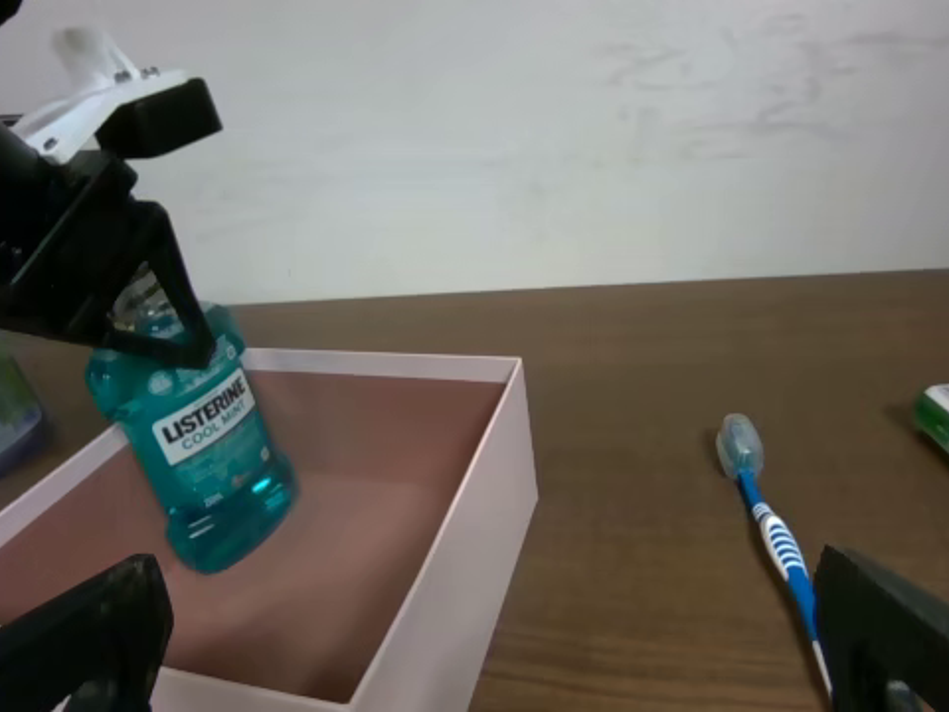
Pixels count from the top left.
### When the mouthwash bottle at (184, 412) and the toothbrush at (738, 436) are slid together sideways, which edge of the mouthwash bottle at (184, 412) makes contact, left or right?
Right

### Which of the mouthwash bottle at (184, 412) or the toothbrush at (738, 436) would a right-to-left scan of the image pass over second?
The mouthwash bottle

